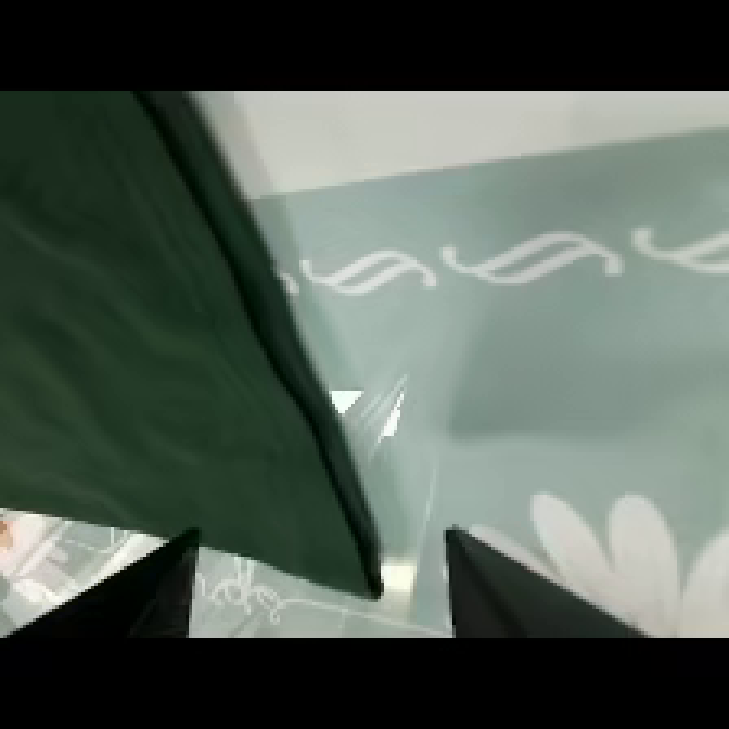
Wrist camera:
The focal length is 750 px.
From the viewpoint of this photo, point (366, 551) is 22.2cm away.
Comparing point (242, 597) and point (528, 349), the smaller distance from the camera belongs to point (528, 349).
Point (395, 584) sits 22.3cm from the camera.
